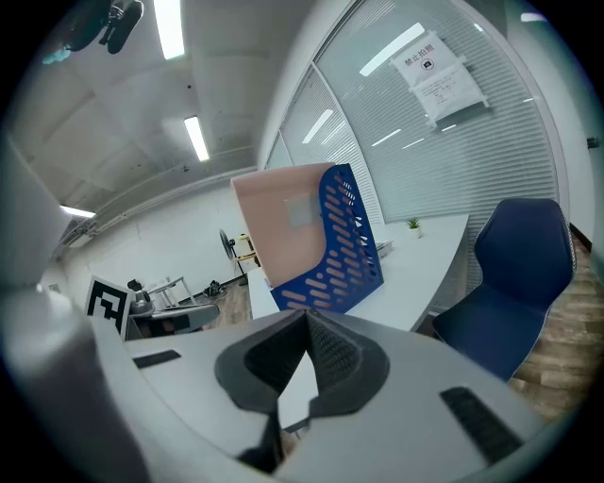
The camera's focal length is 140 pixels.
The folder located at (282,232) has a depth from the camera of 249 millimeters.
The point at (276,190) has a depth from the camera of 246 millimeters.
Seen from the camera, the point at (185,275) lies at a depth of 3042 millimeters.
